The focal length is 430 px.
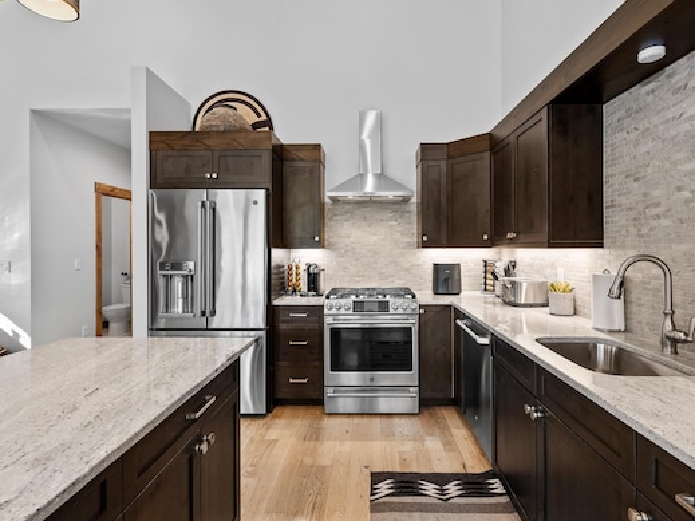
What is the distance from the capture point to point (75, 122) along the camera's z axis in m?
5.07

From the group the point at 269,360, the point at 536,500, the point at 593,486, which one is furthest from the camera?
the point at 269,360

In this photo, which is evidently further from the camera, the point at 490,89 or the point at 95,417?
the point at 490,89

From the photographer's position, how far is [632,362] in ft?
6.15

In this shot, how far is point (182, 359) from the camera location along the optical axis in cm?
170

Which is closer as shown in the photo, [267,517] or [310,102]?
[267,517]

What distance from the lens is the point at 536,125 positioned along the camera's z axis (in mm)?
2703

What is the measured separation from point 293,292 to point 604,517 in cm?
333

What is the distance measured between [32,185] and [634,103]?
5.44 m

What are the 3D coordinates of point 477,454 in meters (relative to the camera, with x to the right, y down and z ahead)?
(0.87, 1.29, 2.83)

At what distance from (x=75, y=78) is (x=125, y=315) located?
3406mm

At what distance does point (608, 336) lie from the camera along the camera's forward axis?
6.95 feet

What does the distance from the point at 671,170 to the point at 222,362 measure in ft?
7.06

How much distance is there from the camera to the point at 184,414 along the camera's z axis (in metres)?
1.39

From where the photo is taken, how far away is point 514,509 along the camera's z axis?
221cm

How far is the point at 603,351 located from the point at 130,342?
2.26 m

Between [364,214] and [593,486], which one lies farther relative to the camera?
[364,214]

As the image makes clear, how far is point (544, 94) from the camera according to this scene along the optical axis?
2540 mm

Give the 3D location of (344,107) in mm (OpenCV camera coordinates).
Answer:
(-20, -1573, 4405)

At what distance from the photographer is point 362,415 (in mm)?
3580

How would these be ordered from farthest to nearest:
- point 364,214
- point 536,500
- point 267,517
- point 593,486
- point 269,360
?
point 364,214 > point 269,360 > point 267,517 > point 536,500 > point 593,486

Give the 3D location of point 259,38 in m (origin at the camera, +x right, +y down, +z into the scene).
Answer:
(-0.90, -2.30, 4.46)

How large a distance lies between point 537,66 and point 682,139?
1.83 m
